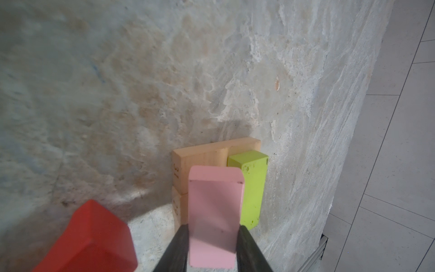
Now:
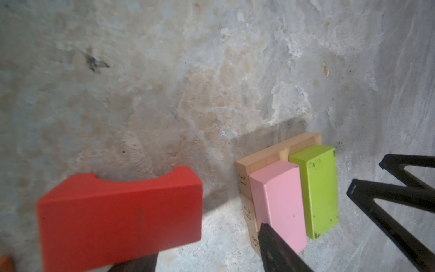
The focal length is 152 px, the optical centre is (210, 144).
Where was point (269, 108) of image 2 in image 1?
[221, 103]
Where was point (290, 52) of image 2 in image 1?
[251, 53]
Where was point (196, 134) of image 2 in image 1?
[127, 106]
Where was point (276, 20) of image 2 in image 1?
[245, 13]
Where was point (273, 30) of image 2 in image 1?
[240, 22]
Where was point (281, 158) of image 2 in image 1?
[220, 156]
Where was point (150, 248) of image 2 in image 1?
moved
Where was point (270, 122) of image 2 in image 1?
[219, 118]
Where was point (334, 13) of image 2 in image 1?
[294, 34]
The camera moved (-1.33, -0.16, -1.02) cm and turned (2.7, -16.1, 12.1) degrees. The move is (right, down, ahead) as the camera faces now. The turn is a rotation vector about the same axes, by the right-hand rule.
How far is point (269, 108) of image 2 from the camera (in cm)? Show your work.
In image 1: (221, 103)
Lens distortion: small
Corrected for the turn = (221, 103) rotated by (-2.7, 16.1, -12.1) degrees = (257, 103)
Parallax in x = 257 - 269 = -12 px
Pixels from centre = 257 - 210 = 47 px
Depth = (focal length · move right - pixels from centre · move ahead) / parallax = (152 · (-1.33) - 47 · (-1.02)) / (-12) = (-202.16 - (-47.94)) / (-12) = -154.22 / (-12) = 12.9 cm
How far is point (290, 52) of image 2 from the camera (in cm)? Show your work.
In image 1: (251, 53)
Lens distortion: small, but non-square pixels can throw off triangulation
Estimated depth ≈ 12.1 cm
